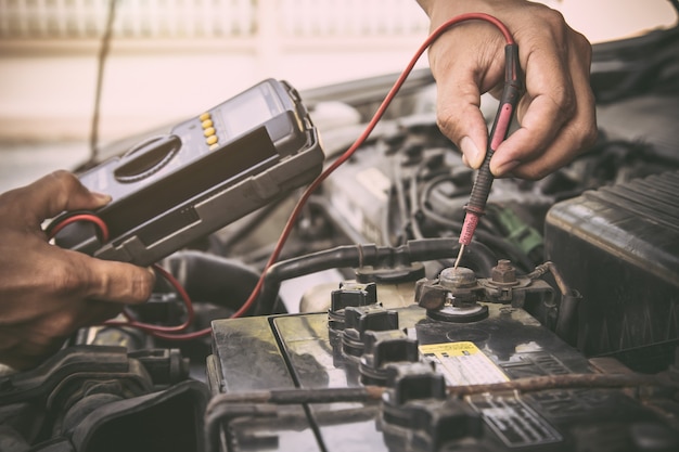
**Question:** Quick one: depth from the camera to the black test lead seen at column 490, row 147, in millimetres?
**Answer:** 792 mm.

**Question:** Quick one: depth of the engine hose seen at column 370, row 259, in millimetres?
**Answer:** 859 mm.

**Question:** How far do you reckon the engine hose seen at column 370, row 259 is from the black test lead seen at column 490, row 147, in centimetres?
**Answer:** 13.0 cm.

